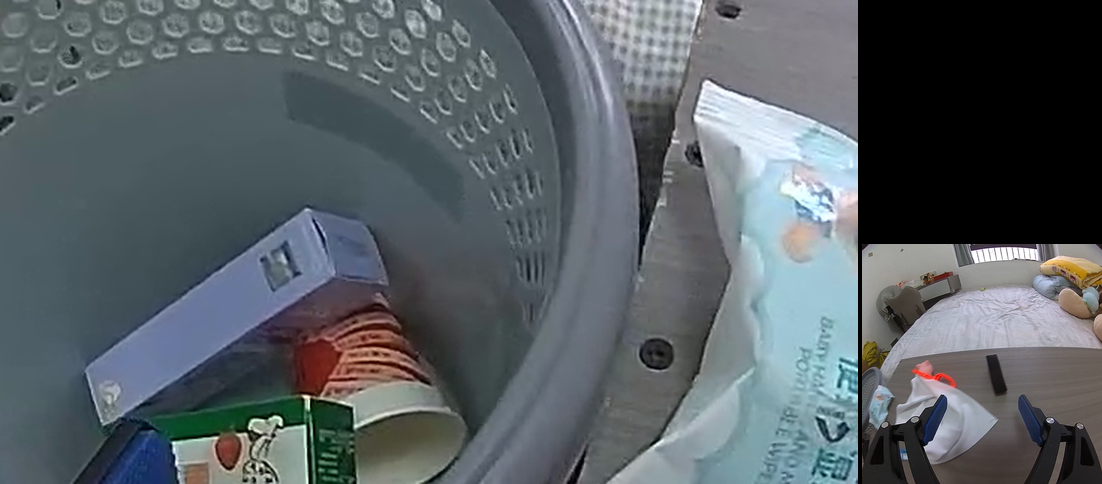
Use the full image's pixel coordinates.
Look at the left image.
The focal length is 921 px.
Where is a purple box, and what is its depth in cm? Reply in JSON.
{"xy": [240, 309], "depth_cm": 36.6}
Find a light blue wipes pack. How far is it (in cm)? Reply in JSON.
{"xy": [786, 363], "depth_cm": 16.1}
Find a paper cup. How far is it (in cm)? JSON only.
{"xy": [398, 393], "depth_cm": 37.5}
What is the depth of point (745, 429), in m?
0.16
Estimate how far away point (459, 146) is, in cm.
31.0
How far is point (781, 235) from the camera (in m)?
0.18
